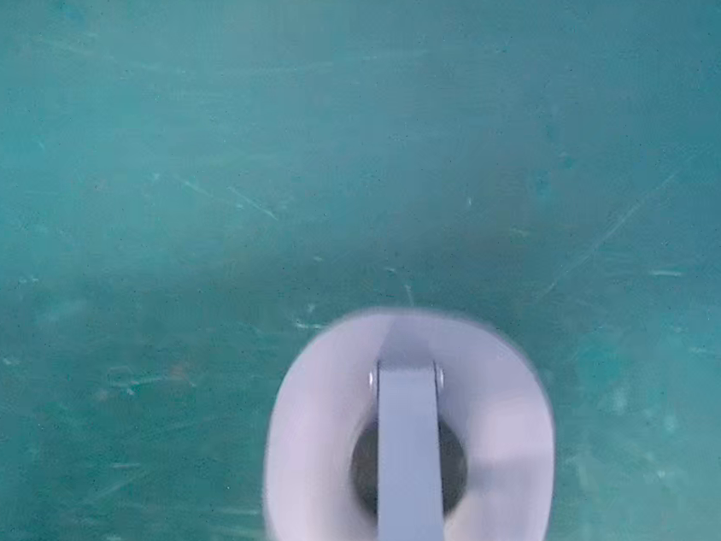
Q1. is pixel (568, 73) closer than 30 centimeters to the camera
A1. Yes

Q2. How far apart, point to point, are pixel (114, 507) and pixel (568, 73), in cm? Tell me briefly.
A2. The actual distance between pixel (114, 507) and pixel (568, 73) is close to 18.2 centimeters.

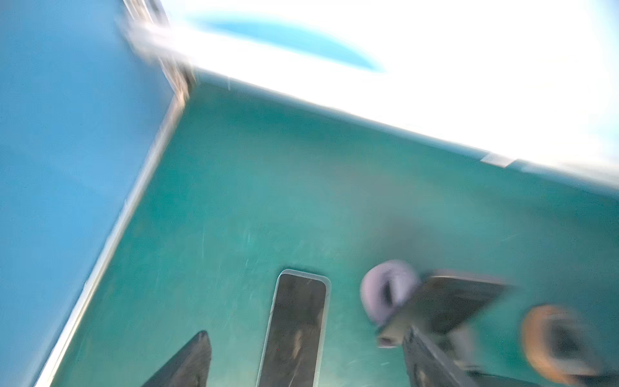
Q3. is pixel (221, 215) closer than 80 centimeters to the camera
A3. Yes

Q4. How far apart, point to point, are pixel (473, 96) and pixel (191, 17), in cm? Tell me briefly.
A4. The actual distance between pixel (473, 96) and pixel (191, 17) is close to 40.3 centimeters.

